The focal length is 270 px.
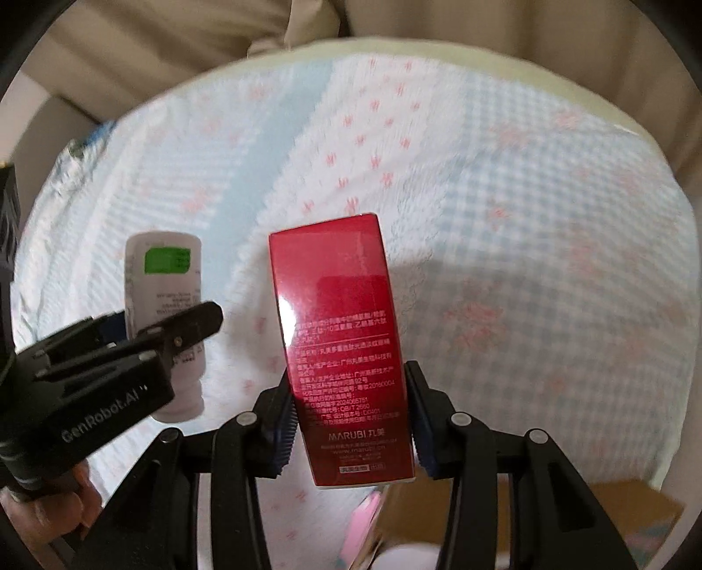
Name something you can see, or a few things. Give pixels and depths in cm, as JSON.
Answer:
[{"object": "red carton", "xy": [344, 351], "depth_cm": 8.6}]

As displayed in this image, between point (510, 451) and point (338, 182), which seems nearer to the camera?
point (510, 451)

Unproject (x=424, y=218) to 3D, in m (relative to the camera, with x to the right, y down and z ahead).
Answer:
(0.060, -0.067, 0.213)

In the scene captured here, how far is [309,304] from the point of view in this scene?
0.286 ft

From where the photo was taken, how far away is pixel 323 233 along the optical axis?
0.285ft

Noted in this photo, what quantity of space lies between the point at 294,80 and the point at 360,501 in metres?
0.517

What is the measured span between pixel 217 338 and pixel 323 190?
17.8 centimetres

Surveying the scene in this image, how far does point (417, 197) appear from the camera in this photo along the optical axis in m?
0.218

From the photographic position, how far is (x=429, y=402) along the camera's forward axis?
8.2 cm

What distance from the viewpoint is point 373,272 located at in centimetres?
8.5

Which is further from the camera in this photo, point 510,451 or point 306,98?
point 306,98

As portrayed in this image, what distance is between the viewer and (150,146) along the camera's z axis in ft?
1.217

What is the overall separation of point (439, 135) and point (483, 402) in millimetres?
247

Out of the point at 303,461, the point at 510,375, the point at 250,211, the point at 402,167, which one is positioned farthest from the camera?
the point at 250,211

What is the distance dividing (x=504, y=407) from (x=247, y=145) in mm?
392

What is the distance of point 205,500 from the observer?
0.654 feet

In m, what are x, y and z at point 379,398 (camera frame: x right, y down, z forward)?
(0.009, 0.033, 0.085)

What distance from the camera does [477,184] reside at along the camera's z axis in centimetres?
20.7
